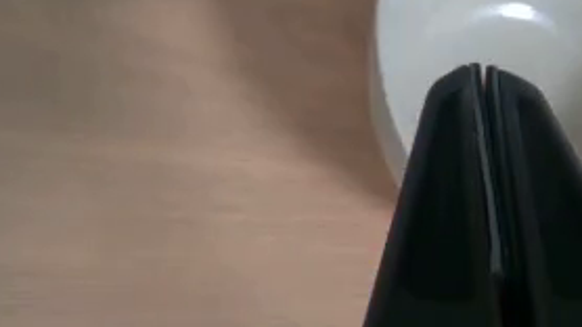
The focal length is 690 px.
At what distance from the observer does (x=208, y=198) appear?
23.7 centimetres

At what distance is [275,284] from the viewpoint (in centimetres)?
23.5

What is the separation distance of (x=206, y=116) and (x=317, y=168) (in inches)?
1.64

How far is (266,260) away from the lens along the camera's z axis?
237mm

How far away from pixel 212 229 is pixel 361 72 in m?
0.077

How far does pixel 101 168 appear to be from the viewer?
0.233m

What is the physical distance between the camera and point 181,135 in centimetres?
23.8

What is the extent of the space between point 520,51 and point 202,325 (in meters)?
0.146

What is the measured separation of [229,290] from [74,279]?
0.151ft

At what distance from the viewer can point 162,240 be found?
0.232 m

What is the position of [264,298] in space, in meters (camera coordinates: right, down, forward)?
(-0.007, 0.044, 0.234)

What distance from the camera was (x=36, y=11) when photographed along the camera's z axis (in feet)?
0.781

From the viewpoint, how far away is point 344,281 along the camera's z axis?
238 mm

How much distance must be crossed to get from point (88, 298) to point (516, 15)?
6.84 inches

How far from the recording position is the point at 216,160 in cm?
23.9

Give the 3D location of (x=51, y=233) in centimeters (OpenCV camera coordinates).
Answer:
(-7.1, 2.1, 22.7)

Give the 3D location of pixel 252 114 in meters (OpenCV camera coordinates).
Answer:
(-0.012, -0.017, 0.244)

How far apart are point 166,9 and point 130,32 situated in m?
0.014
